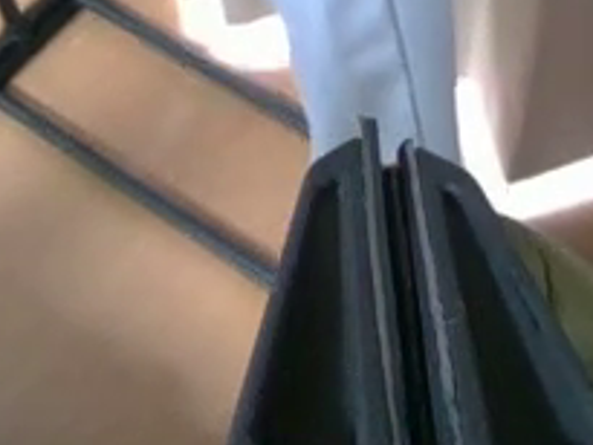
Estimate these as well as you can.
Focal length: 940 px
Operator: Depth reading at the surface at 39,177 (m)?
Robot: The surface at 39,177 sits about 0.914 metres away.
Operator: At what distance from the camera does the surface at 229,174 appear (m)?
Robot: About 0.889 metres from the camera.
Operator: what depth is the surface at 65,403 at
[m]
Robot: Roughly 0.808 metres.
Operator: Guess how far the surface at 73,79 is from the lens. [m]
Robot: The surface at 73,79 sits about 0.964 metres away.
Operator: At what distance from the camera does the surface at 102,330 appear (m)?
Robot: It's roughly 0.834 metres from the lens.
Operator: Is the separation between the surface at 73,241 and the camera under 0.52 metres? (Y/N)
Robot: N
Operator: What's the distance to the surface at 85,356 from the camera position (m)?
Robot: The depth is 0.825 metres.
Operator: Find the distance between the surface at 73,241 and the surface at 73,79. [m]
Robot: It's about 0.186 metres.
